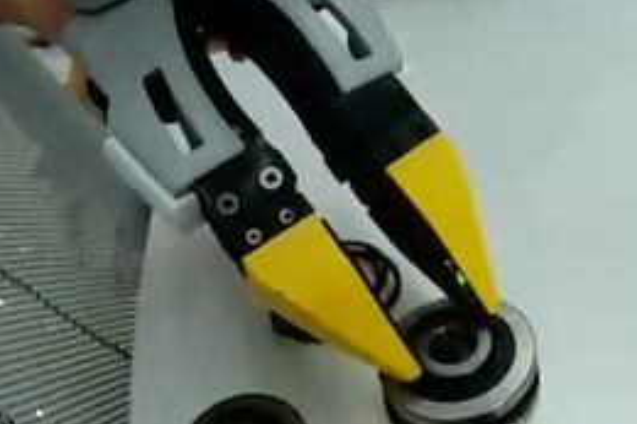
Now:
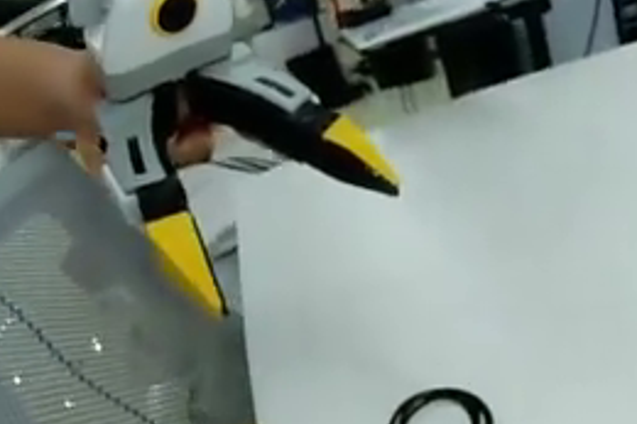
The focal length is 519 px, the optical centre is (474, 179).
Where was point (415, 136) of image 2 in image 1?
[392, 4]
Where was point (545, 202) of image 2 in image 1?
[512, 61]
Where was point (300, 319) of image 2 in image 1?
hidden
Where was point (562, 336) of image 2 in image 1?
[512, 193]
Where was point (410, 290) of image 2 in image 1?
hidden
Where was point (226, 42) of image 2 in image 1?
moved
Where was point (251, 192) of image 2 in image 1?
hidden
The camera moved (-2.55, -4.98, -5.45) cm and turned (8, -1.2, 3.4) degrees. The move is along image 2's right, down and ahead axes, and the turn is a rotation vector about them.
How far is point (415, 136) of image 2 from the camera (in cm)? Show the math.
Same point in image 1: (392, 4)
Lens distortion: too large to triangulate
Depth: about 58.7 cm
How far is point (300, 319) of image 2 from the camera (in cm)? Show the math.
Same point in image 1: hidden, so can't triangulate
Depth: about 32.2 cm
